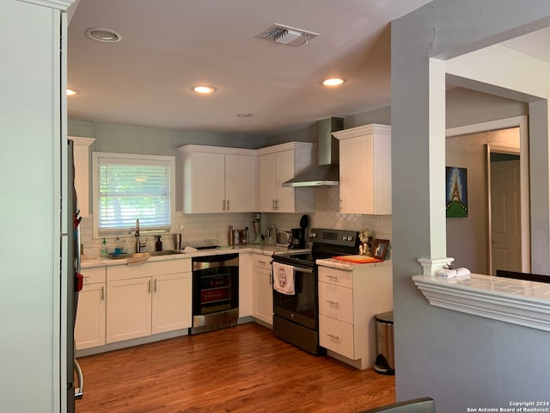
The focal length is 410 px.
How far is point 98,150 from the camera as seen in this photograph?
461cm

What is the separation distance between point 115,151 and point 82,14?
9.51 ft

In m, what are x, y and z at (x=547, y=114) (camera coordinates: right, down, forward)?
(1.81, -0.61, 2.72)

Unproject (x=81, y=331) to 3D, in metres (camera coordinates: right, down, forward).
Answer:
(-1.85, 1.20, 3.93)

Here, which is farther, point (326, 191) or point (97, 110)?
point (326, 191)

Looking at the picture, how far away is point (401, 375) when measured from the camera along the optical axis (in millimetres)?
2084

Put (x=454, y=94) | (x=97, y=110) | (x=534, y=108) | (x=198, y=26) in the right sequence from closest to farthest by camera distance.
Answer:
(x=198, y=26) < (x=534, y=108) < (x=454, y=94) < (x=97, y=110)

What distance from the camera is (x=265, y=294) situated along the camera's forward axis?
4770 millimetres

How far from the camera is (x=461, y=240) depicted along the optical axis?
13.2 ft

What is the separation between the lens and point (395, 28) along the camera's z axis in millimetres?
2084

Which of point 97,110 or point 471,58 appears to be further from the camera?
point 97,110

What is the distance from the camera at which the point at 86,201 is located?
4250 mm

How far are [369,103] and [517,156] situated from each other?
2429 mm

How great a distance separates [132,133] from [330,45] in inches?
124

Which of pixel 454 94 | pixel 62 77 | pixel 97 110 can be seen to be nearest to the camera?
pixel 62 77

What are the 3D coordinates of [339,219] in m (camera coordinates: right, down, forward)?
(0.71, 0.15, 4.57)

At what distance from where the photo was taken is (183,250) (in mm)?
4871

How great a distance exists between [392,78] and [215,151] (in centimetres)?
325

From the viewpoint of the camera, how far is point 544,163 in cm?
277

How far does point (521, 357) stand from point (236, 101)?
9.52 ft

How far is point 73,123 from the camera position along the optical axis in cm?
446

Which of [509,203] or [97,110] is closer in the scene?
[97,110]

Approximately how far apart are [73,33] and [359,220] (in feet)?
10.1
